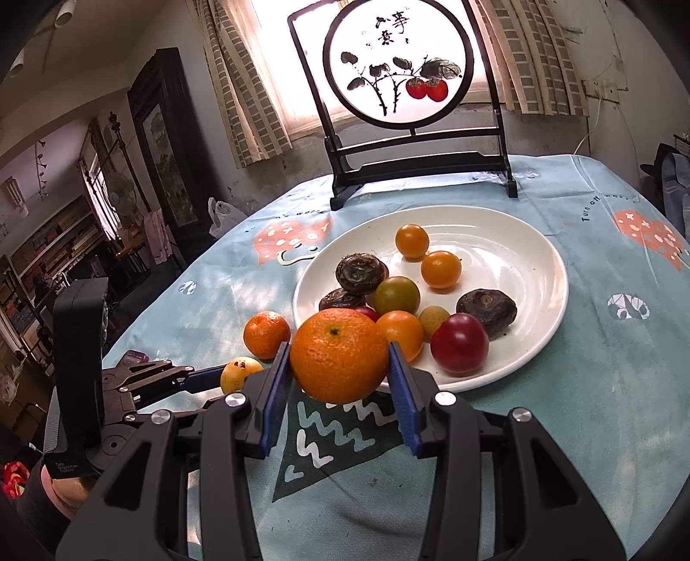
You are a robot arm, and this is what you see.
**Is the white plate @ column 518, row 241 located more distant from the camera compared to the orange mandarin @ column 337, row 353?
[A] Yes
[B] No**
A

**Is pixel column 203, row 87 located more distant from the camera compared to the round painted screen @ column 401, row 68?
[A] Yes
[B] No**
A

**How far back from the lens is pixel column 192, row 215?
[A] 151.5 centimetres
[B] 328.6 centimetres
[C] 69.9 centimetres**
A

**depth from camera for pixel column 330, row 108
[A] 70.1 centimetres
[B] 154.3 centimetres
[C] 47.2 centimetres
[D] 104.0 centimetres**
D

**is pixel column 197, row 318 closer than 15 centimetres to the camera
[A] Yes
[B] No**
B

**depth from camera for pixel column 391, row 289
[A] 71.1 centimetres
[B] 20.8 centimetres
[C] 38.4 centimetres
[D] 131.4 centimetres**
B

